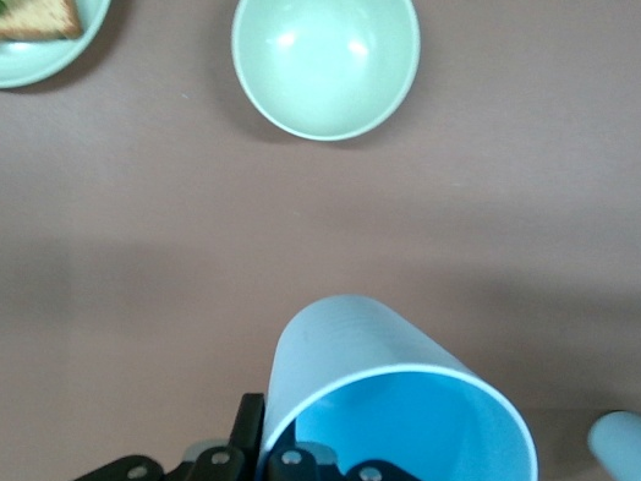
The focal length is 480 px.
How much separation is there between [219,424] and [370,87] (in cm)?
33.5

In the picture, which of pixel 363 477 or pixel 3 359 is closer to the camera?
pixel 363 477

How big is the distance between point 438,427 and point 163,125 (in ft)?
1.081

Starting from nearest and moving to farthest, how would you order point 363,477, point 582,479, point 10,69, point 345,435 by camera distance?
1. point 363,477
2. point 345,435
3. point 10,69
4. point 582,479

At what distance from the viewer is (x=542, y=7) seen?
41.5cm

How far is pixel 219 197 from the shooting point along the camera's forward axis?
0.411 meters

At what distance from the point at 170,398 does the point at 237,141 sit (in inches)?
9.72

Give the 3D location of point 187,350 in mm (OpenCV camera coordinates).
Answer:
(-123, 102, 431)

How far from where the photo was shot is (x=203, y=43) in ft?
1.279

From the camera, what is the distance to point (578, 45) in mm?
423

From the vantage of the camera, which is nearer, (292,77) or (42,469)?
(292,77)

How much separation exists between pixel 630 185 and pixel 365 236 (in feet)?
0.822

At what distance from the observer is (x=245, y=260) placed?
0.423 metres

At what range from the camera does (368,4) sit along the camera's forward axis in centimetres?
37.0

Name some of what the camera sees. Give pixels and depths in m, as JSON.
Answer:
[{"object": "held cup", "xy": [399, 420], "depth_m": 0.188}]

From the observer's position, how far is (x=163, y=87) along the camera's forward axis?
0.392 meters

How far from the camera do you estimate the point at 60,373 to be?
0.422 m

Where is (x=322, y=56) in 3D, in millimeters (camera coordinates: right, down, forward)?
(1, -149, 390)
